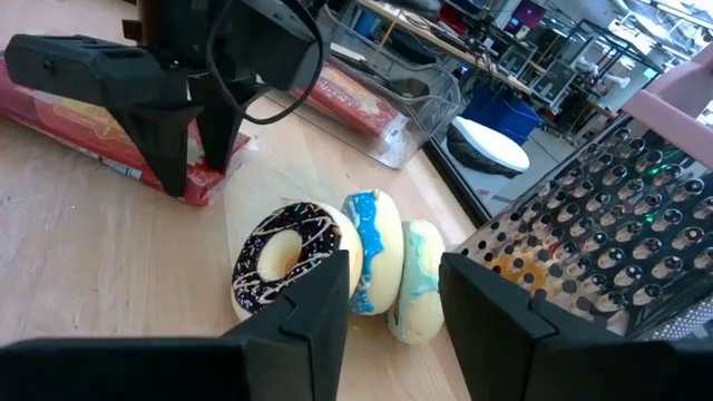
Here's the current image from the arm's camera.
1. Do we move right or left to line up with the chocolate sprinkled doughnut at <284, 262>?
left
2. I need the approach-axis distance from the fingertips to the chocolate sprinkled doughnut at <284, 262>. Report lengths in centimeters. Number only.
8.4
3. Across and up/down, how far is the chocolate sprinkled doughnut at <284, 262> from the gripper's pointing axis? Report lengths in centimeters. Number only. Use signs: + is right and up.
[-5.3, -4.8]
